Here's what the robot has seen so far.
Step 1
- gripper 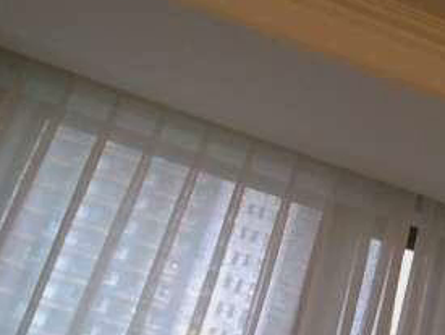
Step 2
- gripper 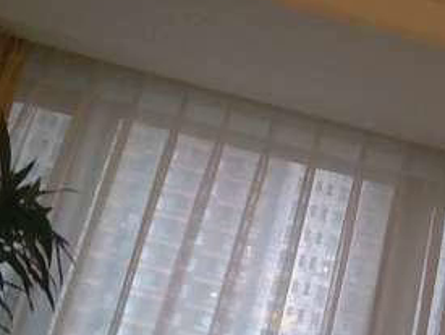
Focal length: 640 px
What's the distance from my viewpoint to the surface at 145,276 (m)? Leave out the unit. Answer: 2.43
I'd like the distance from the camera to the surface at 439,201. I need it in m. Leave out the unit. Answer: 2.52
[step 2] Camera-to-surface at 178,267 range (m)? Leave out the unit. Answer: 2.44
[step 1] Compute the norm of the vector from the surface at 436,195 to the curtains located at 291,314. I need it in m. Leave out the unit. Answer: 0.72
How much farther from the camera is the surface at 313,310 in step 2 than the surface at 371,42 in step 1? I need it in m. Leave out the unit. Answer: 0.54
